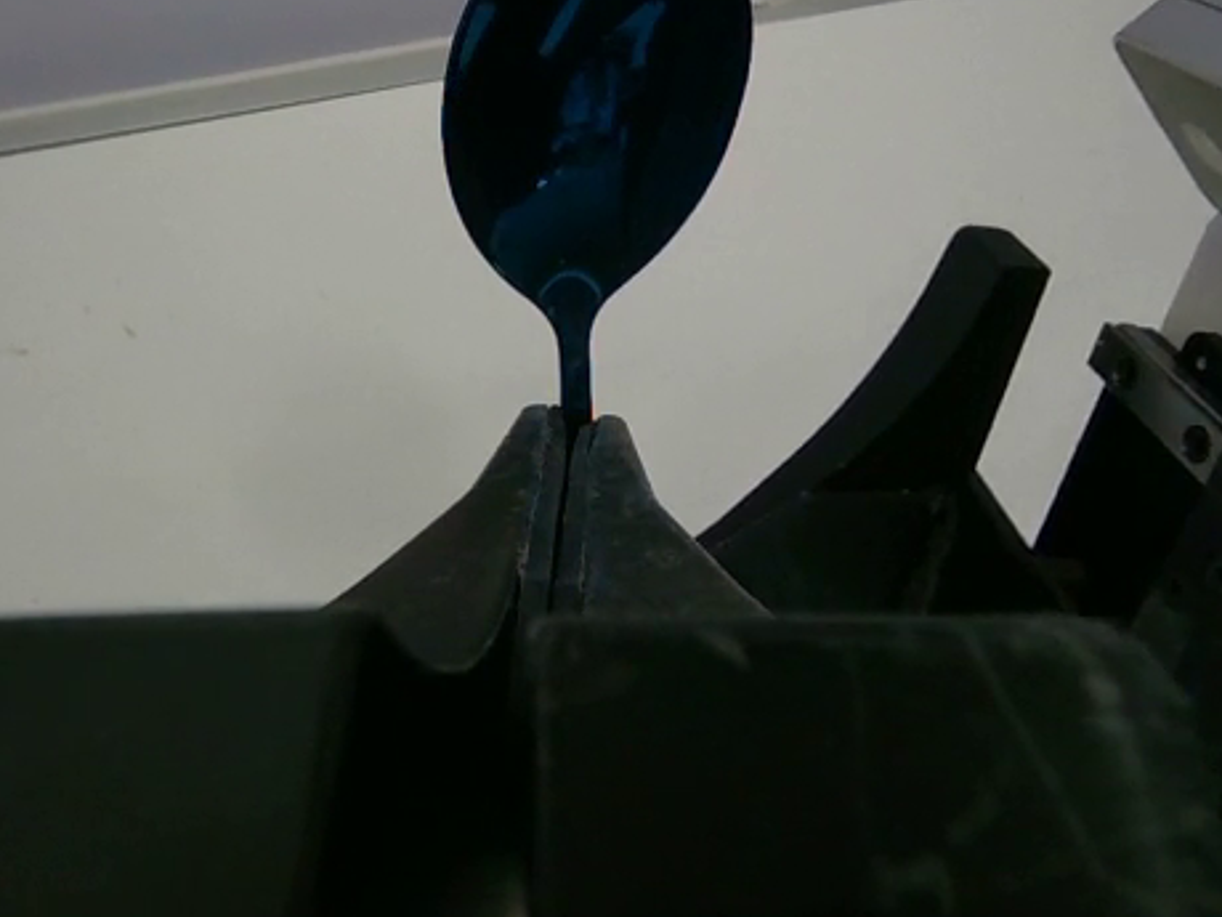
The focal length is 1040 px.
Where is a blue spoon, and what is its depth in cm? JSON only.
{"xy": [601, 46], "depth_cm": 12.9}
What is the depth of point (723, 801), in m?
0.03
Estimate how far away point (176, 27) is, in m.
0.60
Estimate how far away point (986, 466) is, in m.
0.52
